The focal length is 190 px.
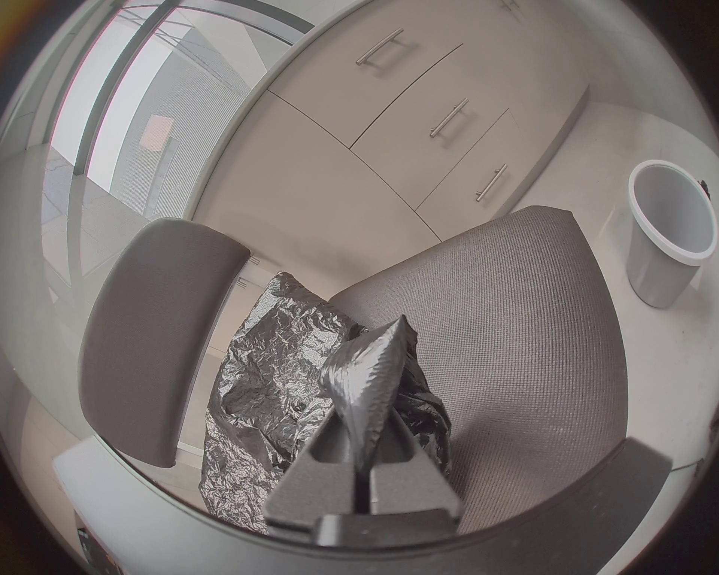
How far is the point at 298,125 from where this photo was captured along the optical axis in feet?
1.013

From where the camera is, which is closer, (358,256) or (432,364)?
(432,364)

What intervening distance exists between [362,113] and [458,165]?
10.87 inches

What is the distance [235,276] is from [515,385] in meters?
0.376

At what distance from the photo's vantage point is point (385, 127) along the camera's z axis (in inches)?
13.61

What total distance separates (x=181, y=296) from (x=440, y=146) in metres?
0.605

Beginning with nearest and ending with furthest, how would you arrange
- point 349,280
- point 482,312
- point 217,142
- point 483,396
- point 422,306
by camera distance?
point 483,396, point 482,312, point 422,306, point 217,142, point 349,280

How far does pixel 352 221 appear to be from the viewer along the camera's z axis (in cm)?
45.2

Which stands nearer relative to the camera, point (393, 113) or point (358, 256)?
point (393, 113)

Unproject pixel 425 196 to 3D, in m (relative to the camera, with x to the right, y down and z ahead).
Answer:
(0.169, -0.235, 0.455)

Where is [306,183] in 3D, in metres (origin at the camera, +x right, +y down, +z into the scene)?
(-0.115, -0.225, 0.380)

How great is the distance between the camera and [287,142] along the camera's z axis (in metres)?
0.322

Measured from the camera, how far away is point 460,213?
50.4cm

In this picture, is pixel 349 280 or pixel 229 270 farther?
pixel 349 280

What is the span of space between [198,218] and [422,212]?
550 millimetres

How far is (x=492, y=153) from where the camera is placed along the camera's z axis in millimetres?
416

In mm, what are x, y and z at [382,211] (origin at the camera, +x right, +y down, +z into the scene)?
(54, -186, 455)

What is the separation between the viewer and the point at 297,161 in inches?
13.79

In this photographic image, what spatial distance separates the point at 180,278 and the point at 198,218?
8.55 inches

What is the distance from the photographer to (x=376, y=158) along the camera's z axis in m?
0.382

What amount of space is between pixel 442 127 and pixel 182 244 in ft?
1.909

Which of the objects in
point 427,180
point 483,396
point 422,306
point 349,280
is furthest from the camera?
point 349,280

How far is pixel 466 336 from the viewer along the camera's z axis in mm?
128
